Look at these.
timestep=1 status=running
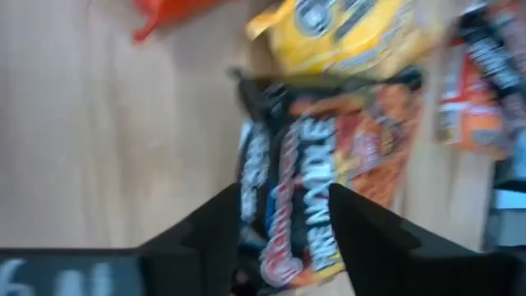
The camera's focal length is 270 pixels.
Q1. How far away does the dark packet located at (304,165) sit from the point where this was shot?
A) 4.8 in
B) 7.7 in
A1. A) 4.8 in

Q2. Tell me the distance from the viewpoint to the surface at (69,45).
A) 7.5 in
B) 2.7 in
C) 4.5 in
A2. C) 4.5 in

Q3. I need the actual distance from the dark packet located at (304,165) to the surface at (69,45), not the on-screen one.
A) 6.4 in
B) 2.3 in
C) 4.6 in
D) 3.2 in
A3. C) 4.6 in

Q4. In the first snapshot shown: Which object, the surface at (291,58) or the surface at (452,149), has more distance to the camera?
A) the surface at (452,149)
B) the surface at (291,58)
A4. A) the surface at (452,149)

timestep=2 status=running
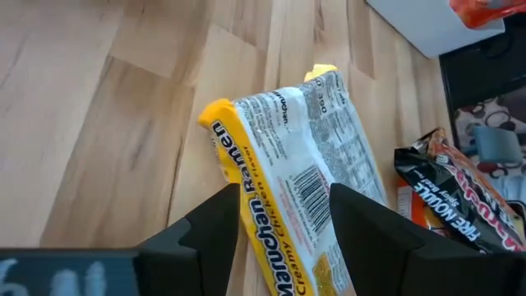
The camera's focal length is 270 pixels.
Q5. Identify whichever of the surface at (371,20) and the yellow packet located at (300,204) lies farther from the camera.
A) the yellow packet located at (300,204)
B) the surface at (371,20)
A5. B) the surface at (371,20)

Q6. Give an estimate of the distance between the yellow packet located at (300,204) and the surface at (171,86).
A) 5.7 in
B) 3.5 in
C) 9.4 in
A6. B) 3.5 in

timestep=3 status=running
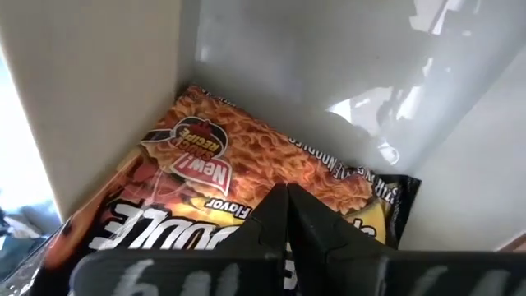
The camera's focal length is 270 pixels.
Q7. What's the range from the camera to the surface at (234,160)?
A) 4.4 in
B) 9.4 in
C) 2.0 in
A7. A) 4.4 in

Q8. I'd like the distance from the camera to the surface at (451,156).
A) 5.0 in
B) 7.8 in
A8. A) 5.0 in

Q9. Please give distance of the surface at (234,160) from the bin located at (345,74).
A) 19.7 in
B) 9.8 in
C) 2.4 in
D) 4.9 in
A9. C) 2.4 in

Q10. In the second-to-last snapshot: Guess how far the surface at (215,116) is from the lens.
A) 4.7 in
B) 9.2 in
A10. A) 4.7 in

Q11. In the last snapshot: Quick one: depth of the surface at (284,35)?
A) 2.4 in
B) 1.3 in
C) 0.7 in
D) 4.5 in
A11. D) 4.5 in

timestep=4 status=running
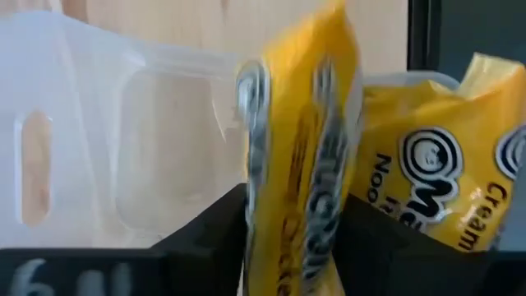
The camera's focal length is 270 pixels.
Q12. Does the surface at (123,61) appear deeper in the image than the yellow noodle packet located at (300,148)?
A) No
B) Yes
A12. B) Yes

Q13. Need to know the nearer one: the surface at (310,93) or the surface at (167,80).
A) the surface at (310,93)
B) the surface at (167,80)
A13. A) the surface at (310,93)

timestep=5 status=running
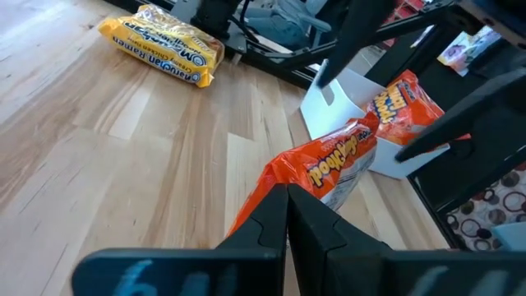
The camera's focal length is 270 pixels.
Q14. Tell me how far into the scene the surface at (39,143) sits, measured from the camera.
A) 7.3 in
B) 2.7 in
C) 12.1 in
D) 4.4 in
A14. A) 7.3 in

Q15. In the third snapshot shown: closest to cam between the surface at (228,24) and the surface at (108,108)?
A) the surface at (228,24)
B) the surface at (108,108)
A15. B) the surface at (108,108)

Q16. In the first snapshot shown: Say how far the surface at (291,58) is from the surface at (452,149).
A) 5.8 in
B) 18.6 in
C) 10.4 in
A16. C) 10.4 in

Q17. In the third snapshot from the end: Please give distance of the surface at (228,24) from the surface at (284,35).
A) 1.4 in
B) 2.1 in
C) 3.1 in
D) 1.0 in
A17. D) 1.0 in

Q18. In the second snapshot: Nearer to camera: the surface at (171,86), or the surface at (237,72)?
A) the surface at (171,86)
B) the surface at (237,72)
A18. A) the surface at (171,86)

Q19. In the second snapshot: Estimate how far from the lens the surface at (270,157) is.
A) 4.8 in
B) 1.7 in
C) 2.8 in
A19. A) 4.8 in

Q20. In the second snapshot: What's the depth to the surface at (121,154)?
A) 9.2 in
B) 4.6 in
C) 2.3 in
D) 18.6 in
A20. B) 4.6 in

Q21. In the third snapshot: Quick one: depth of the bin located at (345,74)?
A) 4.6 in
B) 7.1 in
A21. A) 4.6 in

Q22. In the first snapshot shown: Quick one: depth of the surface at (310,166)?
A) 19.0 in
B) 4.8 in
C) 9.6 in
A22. B) 4.8 in

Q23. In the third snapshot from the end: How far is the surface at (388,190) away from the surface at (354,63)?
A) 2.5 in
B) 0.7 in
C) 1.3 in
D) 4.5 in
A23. A) 2.5 in

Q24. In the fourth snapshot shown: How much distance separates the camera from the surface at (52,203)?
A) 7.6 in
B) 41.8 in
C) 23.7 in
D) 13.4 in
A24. A) 7.6 in

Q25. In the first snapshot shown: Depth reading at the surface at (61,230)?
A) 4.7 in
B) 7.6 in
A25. A) 4.7 in

